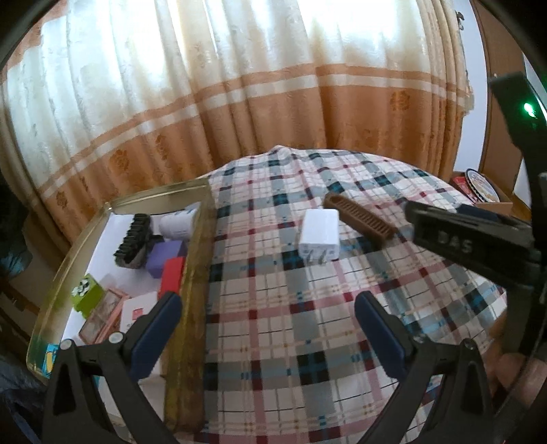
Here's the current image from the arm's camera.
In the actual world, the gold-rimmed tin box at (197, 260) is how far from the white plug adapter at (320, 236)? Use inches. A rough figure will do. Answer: 4 in
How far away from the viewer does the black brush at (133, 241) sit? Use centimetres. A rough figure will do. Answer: 19 cm
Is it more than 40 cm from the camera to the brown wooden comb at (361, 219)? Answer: No
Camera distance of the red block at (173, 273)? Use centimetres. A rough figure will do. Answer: 16 cm
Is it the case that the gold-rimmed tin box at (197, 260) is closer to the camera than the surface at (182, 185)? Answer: Yes
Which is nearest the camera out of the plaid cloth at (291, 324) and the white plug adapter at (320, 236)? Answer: The plaid cloth
